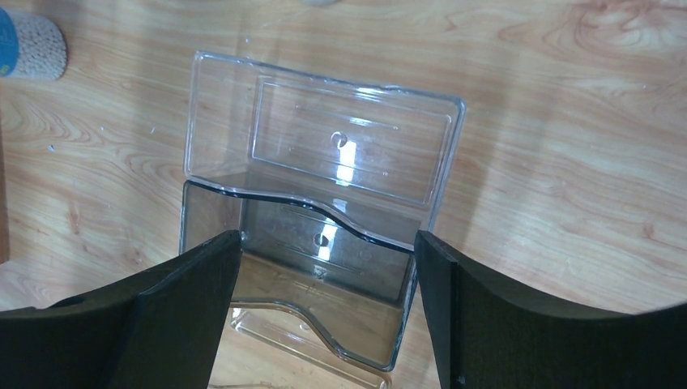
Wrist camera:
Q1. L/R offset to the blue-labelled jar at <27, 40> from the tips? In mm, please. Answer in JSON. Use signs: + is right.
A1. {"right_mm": -266}

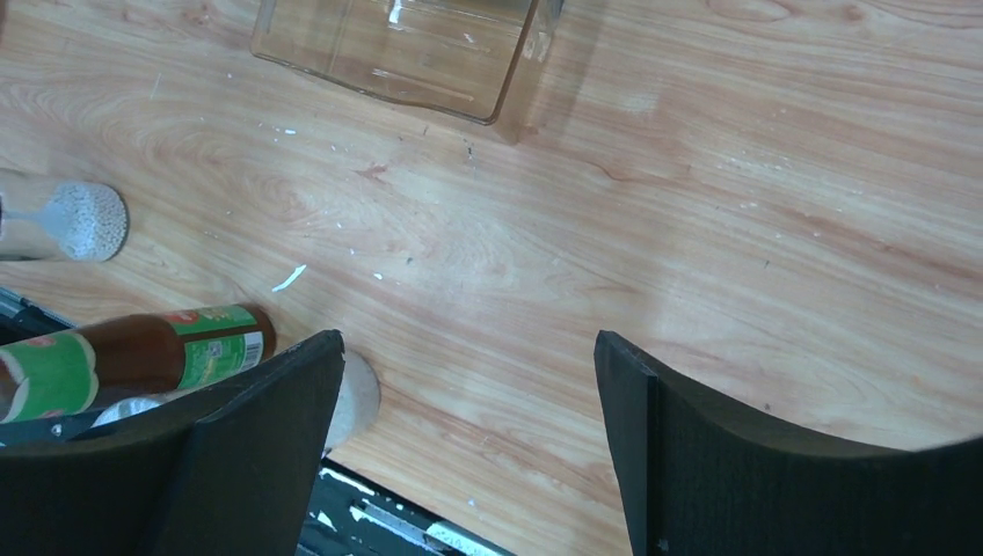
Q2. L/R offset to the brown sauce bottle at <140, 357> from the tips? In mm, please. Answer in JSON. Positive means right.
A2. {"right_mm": -179}

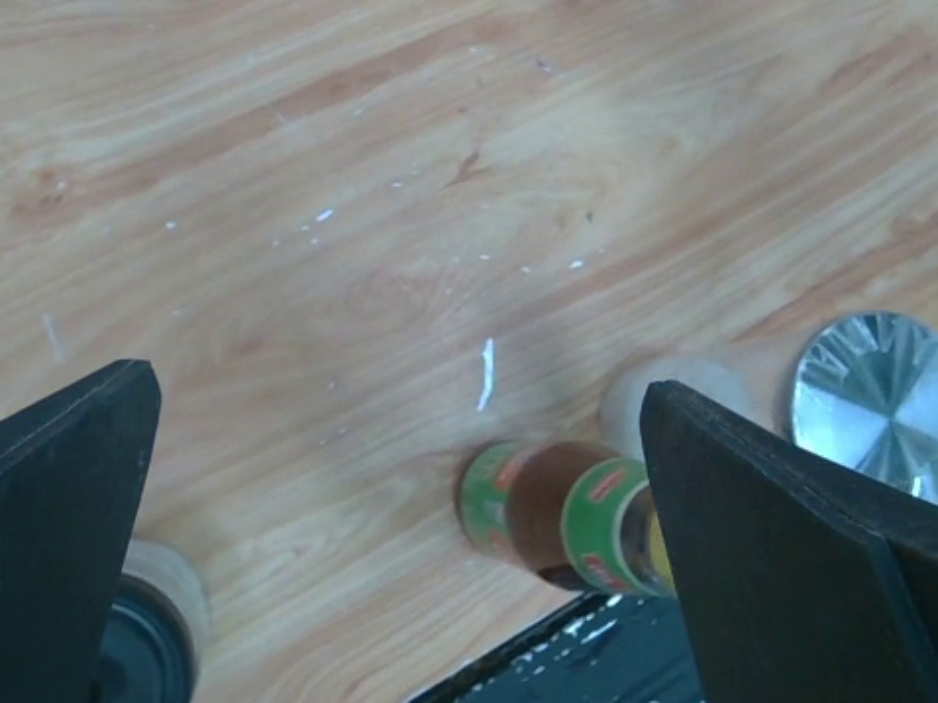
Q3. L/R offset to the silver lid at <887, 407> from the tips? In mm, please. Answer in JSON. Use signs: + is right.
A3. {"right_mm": 152}

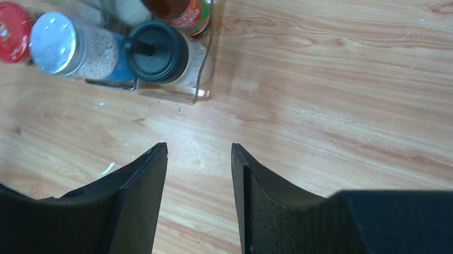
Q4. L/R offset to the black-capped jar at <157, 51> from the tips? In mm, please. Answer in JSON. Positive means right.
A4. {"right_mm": -44}

